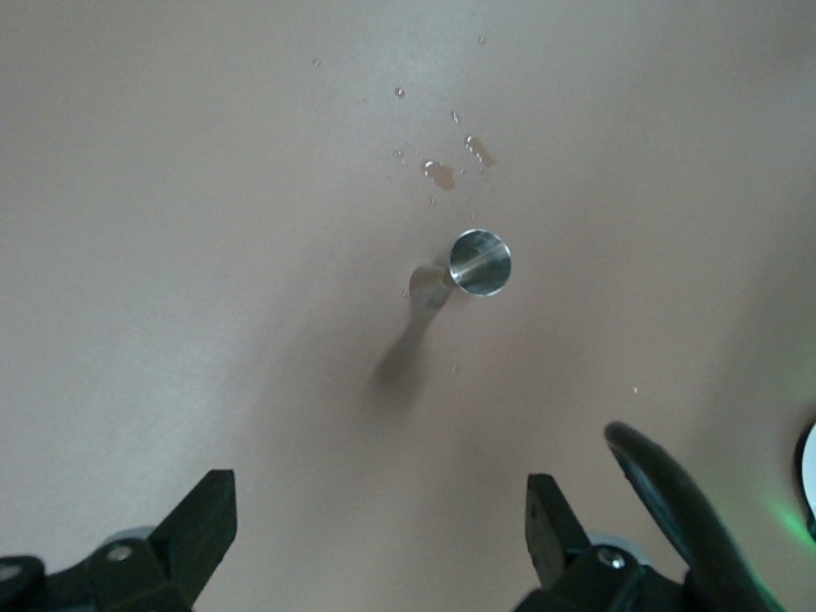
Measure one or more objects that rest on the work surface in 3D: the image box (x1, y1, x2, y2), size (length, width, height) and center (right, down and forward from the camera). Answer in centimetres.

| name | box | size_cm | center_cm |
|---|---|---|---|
| silver metal cup | [409, 229, 511, 315] | [4.7, 4.3, 11.2] | [3.7, -2.5, 40.8] |

